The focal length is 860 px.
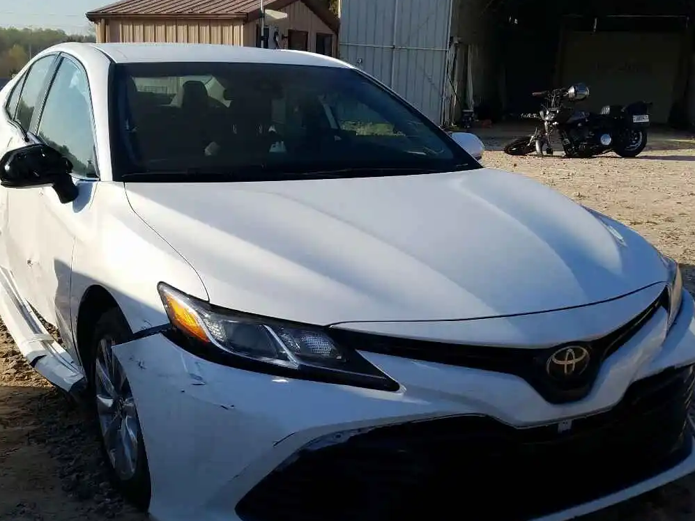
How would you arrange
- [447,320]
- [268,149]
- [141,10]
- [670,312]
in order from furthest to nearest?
1. [141,10]
2. [268,149]
3. [670,312]
4. [447,320]

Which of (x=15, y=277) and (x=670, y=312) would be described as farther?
(x=15, y=277)

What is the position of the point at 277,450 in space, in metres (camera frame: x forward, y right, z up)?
(2.14, -0.18, -0.48)

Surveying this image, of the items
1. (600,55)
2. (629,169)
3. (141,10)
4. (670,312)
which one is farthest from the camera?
(600,55)

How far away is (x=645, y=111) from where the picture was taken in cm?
1447

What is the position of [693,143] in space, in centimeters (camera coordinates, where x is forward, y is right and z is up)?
(1764, 693, 233)

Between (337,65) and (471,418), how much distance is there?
254 cm

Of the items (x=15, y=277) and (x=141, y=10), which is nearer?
(x=15, y=277)

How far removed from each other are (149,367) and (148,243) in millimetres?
402

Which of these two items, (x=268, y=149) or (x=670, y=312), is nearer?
(x=670, y=312)

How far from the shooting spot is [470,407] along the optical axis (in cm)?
216

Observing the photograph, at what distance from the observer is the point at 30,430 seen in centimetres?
341

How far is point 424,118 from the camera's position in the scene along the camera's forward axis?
4132mm

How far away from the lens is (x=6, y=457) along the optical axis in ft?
10.5

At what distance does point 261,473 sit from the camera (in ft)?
7.13

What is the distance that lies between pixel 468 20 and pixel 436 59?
8.61 feet

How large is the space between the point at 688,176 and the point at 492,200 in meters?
9.88

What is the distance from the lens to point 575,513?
7.86 ft

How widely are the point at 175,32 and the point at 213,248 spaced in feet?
59.2

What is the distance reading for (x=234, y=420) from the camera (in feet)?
7.15

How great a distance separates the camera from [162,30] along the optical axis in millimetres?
19610

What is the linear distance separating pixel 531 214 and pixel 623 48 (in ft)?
90.1

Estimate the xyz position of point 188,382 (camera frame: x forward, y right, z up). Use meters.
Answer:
(2.26, -0.43, -0.33)
